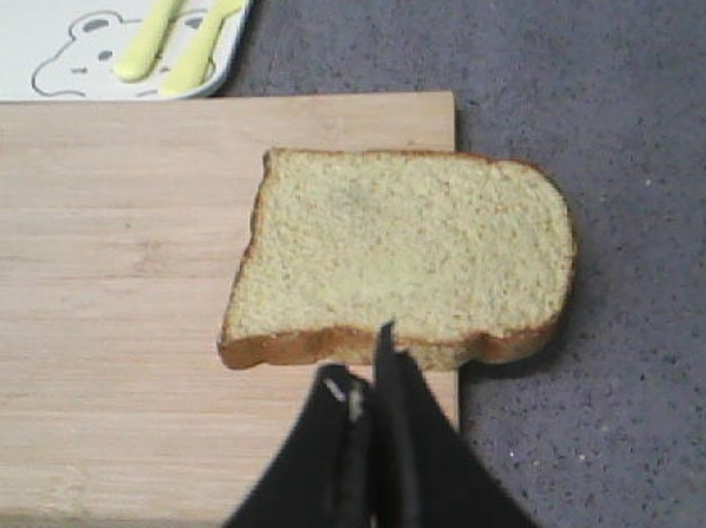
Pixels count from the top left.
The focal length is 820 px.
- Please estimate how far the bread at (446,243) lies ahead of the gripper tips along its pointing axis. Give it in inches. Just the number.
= 8.8
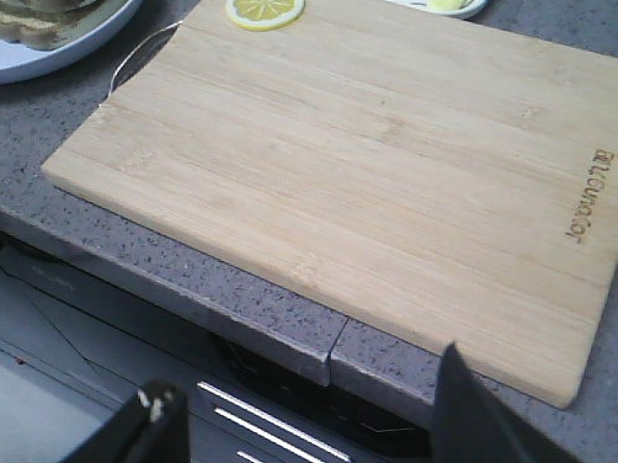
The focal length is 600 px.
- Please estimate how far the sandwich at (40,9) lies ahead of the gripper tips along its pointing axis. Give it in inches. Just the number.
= 14.7
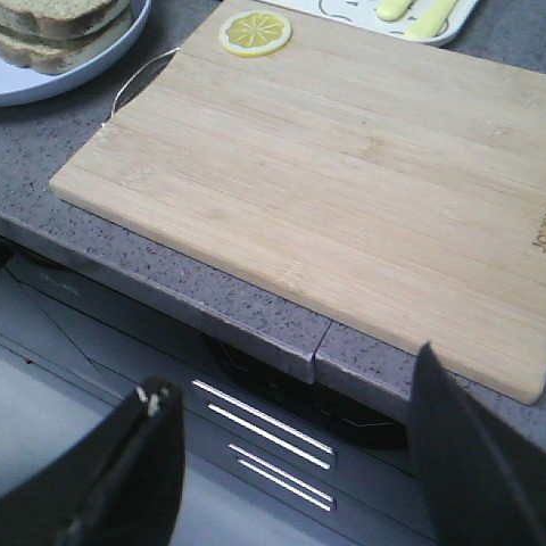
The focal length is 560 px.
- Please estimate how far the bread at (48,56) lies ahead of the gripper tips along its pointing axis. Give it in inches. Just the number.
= 14.8
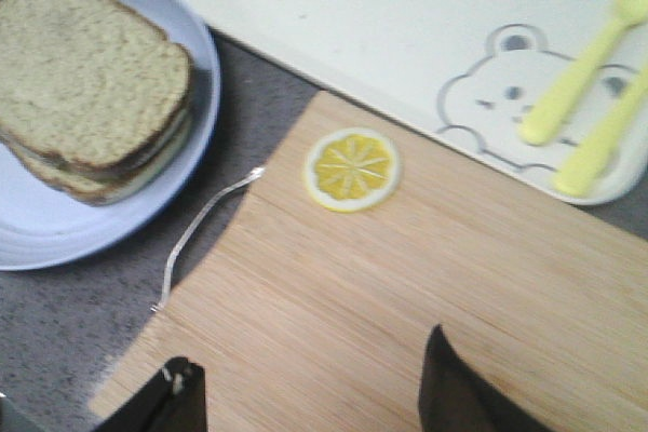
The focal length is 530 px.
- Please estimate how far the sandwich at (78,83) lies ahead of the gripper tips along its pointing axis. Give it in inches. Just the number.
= 9.3
